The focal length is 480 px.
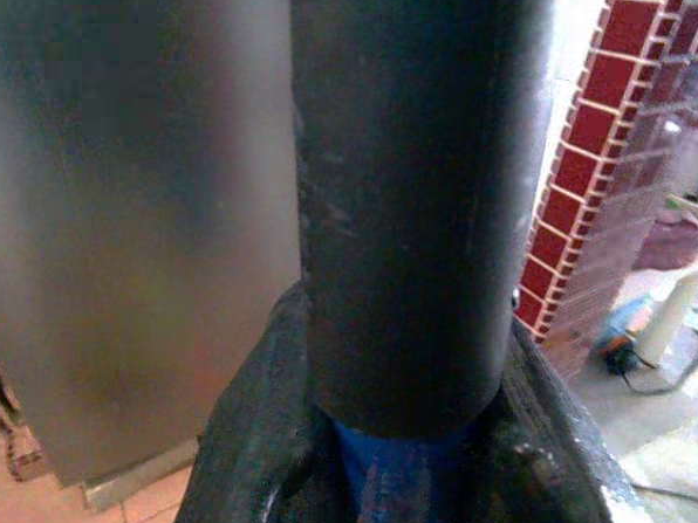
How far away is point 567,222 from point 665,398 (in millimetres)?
801

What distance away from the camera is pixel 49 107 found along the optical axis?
1.597ft

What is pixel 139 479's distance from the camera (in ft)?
2.734

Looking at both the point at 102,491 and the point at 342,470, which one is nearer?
the point at 342,470

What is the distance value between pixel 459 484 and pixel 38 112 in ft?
1.869

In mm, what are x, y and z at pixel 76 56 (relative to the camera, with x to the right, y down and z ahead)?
(-278, -209, 477)

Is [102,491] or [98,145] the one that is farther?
[102,491]

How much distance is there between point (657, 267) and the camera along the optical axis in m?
0.814

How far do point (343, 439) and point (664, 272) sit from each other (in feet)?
3.107

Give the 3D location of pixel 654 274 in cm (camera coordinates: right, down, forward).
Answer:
(53.3, 2.2, 82.6)

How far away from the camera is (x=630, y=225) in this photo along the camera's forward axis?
0.557 m

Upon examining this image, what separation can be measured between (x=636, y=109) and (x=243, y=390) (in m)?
0.488

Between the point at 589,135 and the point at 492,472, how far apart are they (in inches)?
19.58

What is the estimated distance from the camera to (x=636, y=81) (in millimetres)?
425

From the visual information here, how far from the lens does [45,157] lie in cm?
50.8

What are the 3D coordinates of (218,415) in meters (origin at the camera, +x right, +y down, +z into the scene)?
(-0.018, 0.021, 0.063)

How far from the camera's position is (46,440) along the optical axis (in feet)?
2.334

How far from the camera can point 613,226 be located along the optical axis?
1.746 feet

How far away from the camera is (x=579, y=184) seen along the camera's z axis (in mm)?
502

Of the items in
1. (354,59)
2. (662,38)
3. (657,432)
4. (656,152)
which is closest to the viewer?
(354,59)

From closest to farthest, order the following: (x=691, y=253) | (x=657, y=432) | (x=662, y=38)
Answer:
(x=662, y=38), (x=691, y=253), (x=657, y=432)

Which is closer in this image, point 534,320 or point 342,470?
point 342,470

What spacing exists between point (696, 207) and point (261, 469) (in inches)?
40.61
